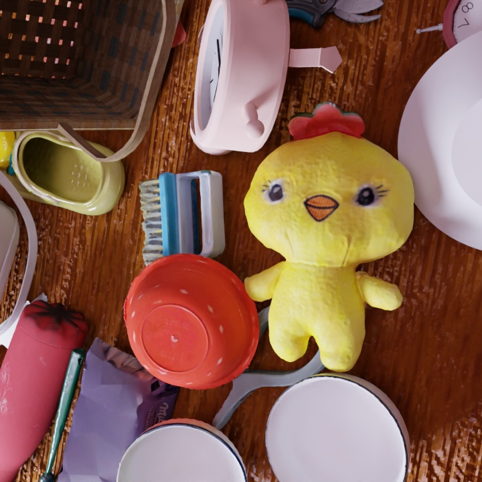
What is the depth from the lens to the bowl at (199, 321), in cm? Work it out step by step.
Opposite edges: (123, 317), (258, 318)
True size parallel to the image plane ≈ 11.9 cm
Size in the image = √((258 − 123)² + (318 − 317)²) = 135 px
Focal length ≈ 610 px
Depth = focal length × true size / size in the image = 610 × 11.9 / 135 = 53.8 cm
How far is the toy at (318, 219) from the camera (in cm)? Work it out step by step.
Opposite edges: (330, 101), (293, 361)
True size parallel to the image plane ≈ 21.3 cm
Size in the image = √((330 − 293)² + (361 − 101)²) = 263 px
Depth = focal length × true size / size in the image = 610 × 21.3 / 263 = 49.4 cm
